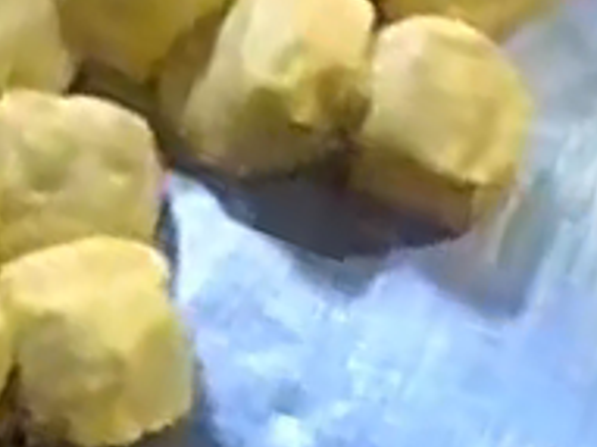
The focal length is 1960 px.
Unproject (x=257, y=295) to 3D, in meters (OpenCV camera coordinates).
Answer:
(-0.011, 0.020, 0.541)

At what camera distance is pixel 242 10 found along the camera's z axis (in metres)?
0.551

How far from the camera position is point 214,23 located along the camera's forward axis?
1.830 ft

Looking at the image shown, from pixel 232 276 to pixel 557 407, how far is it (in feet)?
0.314

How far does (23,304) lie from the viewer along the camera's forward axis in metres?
0.494

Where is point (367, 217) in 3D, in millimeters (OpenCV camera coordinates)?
(19, -2, 552)

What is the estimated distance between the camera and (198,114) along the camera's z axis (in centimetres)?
54.5

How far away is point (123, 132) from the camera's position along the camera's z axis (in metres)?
0.528

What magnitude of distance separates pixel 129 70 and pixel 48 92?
0.104ft

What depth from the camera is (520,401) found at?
531 millimetres

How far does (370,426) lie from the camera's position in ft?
1.720

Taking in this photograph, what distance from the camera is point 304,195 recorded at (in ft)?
1.826

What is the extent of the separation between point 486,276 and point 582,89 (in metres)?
0.074

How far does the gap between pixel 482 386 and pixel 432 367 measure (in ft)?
0.047

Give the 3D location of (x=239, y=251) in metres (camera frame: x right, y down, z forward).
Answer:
(-0.017, 0.008, 0.547)

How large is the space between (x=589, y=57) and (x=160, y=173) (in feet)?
0.453

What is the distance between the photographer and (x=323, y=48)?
0.544 metres
